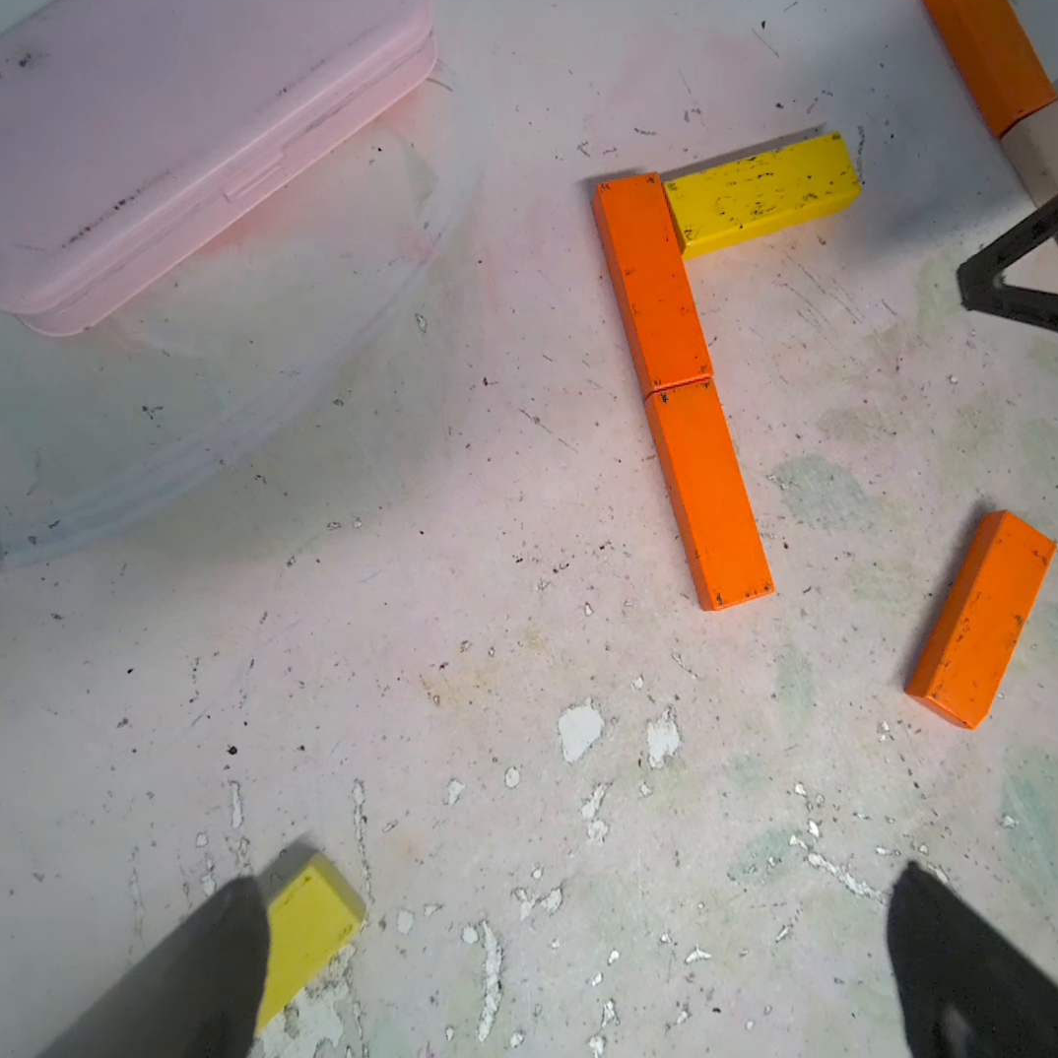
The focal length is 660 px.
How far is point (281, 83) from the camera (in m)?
0.246
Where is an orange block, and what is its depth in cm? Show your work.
Position in the image: (1008, 559)
Opposite edges: (942, 713), (1024, 522)
Span in the image = sqrt((1024 - 942)^2 + (713 - 522)^2) = 208 px
Actual span: about 8.8 cm
Distance = focal length * actual span / span in the image = 660 * 8.8 / 208 = 27.9 cm
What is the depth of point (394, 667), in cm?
26.3
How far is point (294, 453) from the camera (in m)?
0.266
